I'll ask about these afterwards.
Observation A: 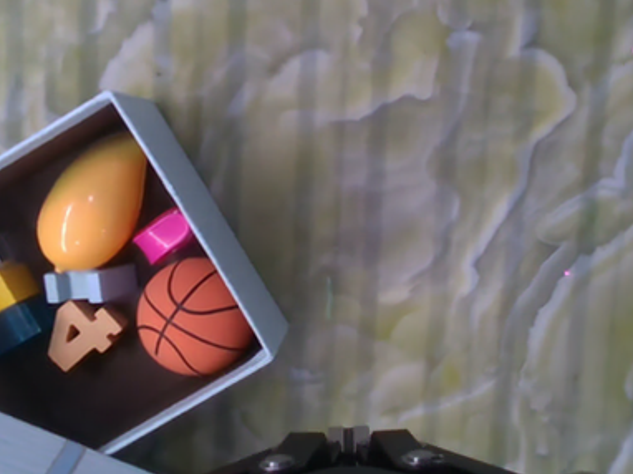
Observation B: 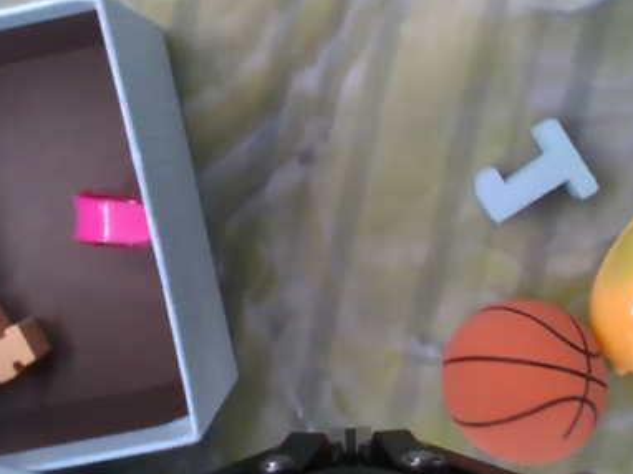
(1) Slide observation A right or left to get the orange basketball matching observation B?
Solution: Right.
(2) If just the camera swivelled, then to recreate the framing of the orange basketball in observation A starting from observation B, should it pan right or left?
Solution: Right.
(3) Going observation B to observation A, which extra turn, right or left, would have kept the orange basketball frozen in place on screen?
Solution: Left.
